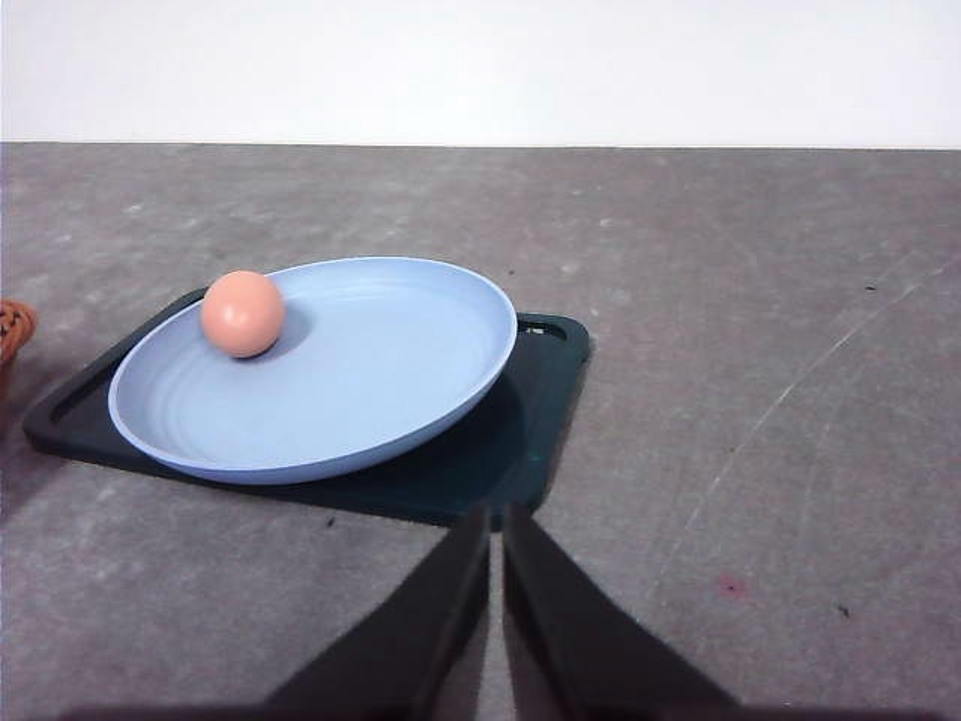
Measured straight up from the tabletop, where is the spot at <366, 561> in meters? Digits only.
0.00
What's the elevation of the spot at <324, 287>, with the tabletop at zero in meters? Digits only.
0.02
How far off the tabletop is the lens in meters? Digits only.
0.21
